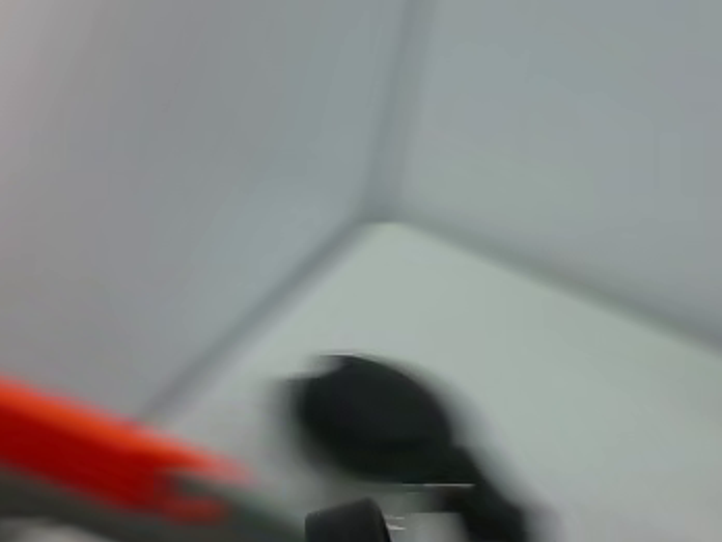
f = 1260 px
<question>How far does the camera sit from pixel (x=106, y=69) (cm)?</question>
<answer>approx. 50.6 cm</answer>
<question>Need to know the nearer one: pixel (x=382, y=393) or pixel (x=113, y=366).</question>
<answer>pixel (x=382, y=393)</answer>
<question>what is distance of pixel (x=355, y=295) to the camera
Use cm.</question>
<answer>approx. 82.8 cm</answer>
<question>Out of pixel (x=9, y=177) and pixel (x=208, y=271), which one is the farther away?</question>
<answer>pixel (x=208, y=271)</answer>
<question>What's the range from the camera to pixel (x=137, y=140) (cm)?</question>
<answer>approx. 55.2 cm</answer>
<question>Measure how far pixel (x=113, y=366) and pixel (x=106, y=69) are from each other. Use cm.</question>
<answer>approx. 16.5 cm</answer>
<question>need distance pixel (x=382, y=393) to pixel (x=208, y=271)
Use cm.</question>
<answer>approx. 18.5 cm</answer>
